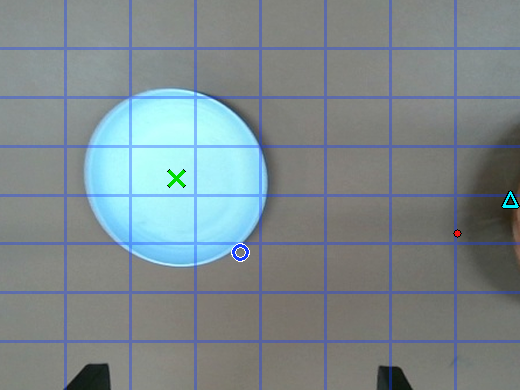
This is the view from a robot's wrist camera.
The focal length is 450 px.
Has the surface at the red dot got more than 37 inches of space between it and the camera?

No.

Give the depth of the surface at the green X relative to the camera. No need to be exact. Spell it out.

Twenty-one inches.

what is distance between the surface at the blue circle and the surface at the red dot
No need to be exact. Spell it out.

Ten inches.

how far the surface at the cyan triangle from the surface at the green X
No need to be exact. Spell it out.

Fifteen inches.

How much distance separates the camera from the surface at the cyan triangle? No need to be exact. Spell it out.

Twenty-one inches.

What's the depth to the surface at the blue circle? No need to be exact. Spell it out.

Twenty-one inches.

